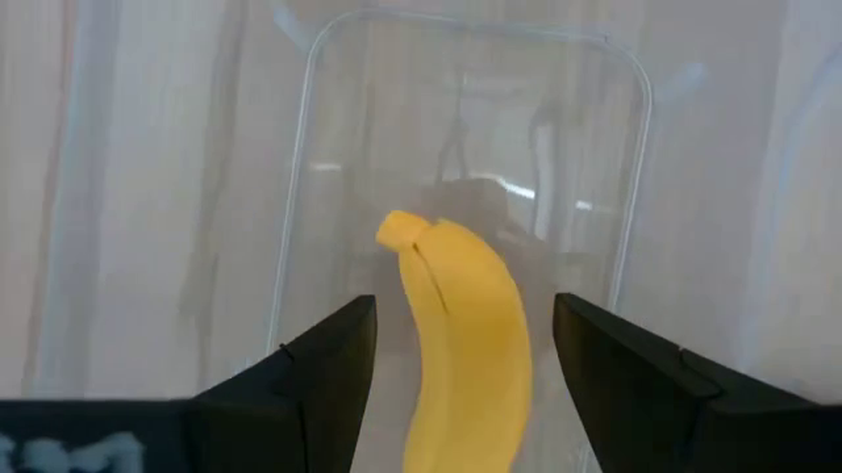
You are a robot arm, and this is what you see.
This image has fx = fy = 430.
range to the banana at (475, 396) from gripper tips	1 inch.
